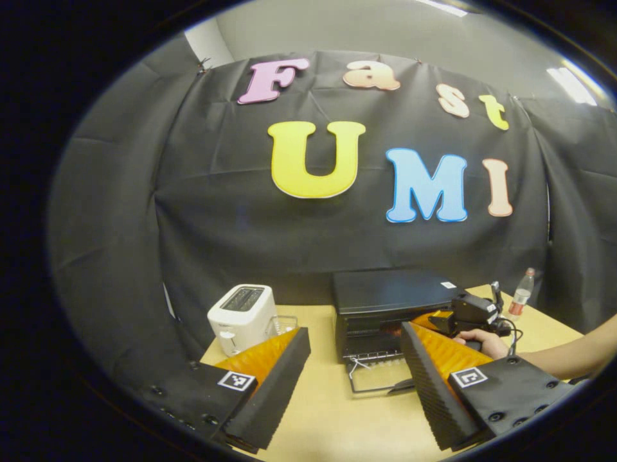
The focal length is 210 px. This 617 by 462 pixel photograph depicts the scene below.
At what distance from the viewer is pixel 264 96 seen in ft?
2.22

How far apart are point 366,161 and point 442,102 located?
550 mm

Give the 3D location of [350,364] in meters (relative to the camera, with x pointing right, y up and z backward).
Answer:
(0.083, -0.366, -0.392)

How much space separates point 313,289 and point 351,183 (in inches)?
18.69

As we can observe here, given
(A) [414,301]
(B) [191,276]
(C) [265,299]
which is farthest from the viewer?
(B) [191,276]

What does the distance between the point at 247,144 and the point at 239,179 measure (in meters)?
0.16

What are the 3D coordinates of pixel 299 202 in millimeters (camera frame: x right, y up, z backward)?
(-34, 112, -709)

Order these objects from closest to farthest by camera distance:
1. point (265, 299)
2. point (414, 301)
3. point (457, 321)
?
1. point (457, 321)
2. point (414, 301)
3. point (265, 299)

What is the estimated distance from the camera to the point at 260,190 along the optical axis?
2.333 ft

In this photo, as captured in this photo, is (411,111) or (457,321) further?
(411,111)

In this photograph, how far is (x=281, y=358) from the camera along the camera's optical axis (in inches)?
3.92

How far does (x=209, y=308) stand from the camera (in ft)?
2.75

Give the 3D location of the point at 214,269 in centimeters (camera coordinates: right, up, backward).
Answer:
(-40.2, -17.5, -79.5)

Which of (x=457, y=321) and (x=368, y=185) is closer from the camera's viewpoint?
(x=457, y=321)

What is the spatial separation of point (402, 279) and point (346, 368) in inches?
12.82

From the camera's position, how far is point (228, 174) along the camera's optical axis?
0.71 meters

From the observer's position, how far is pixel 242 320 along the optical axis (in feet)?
1.38

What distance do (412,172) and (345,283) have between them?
521 mm

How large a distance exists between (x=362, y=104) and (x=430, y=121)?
30.3cm

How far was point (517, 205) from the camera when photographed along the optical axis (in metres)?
0.62

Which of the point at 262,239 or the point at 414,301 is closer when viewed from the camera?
the point at 414,301

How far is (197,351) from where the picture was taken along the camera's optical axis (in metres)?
0.88

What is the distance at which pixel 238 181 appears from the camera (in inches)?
28.04
